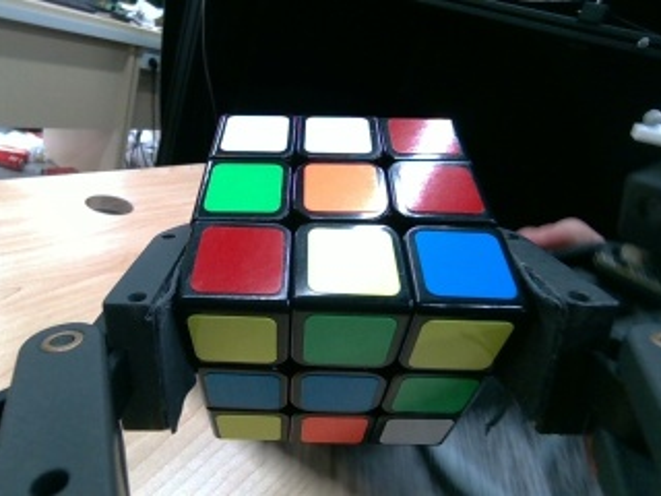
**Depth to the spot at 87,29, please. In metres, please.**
roughly 1.485 metres

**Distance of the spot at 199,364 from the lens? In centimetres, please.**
roughly 9.2 centimetres

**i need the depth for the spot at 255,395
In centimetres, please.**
roughly 10.2 centimetres

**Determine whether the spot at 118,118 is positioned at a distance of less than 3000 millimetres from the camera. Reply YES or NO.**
YES

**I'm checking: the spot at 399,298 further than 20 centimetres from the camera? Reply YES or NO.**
NO

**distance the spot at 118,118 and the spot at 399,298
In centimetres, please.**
roughly 198.8 centimetres

